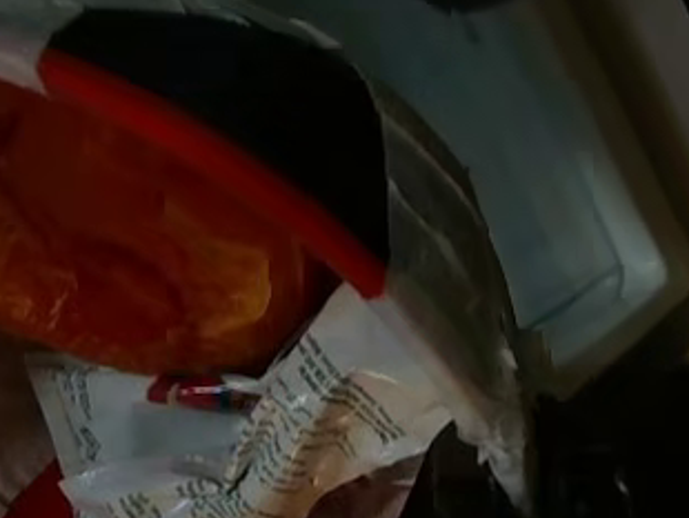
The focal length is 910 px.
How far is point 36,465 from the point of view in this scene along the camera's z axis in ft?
0.534

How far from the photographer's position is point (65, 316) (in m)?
0.142

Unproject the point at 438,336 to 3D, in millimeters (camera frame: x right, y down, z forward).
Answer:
(9, 7, 82)

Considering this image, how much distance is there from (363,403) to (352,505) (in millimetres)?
33

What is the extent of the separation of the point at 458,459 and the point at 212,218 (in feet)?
0.197

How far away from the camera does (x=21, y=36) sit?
0.077 m

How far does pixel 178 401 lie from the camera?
0.471 ft

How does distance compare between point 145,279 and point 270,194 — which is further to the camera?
point 145,279

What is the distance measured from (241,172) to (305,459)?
0.201 feet

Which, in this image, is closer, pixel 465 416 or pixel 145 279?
pixel 465 416

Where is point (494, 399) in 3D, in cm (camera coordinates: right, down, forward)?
(1.4, 1.3, 8.4)

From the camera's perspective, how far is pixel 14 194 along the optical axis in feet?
0.466

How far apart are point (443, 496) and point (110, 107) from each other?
0.145 feet

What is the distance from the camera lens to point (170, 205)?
13.5 cm

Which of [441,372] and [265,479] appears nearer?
[441,372]

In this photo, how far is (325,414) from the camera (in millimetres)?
119

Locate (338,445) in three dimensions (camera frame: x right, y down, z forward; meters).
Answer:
(-0.001, 0.026, 0.126)

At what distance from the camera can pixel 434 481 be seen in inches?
3.33

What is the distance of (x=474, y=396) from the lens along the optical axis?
0.271 feet
